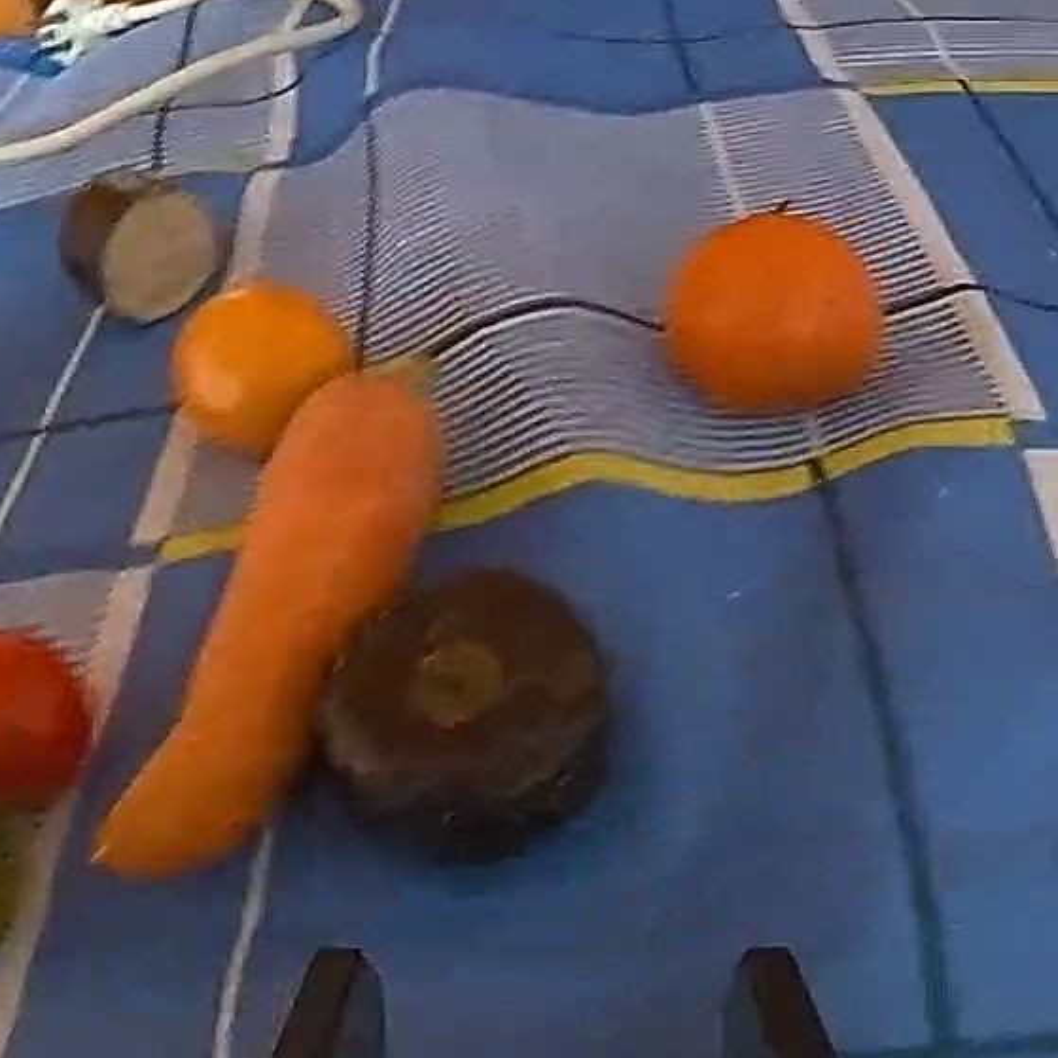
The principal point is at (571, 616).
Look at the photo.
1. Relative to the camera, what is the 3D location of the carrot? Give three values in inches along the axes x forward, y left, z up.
(7.3, 1.3, 1.1)
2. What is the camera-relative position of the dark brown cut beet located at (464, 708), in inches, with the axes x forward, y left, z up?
(6.1, 0.4, -0.2)
